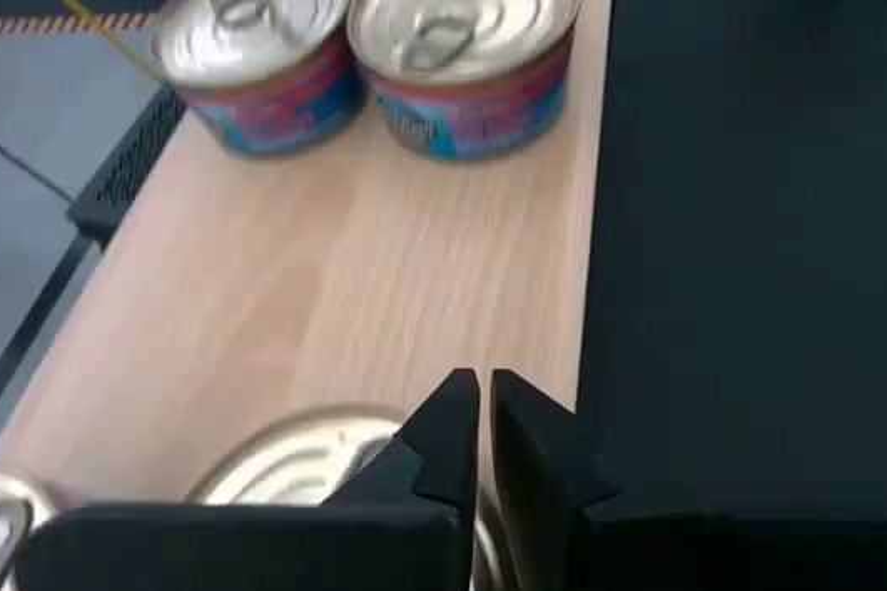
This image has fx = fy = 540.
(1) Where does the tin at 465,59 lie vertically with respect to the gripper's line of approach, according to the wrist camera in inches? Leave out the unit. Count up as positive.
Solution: +2.8
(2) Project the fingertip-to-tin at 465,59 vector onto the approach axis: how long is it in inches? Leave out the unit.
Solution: 4.2
